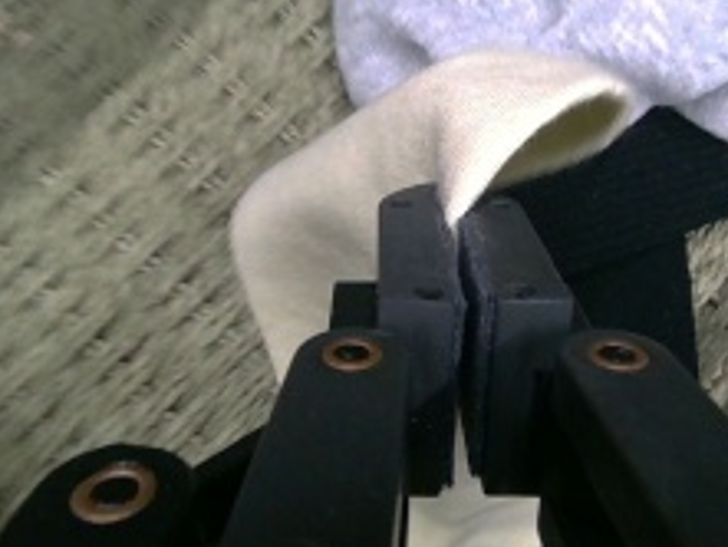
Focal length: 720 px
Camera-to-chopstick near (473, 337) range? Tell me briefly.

The camera can't see the chopstick from here.

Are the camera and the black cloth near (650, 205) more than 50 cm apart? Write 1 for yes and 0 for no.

0

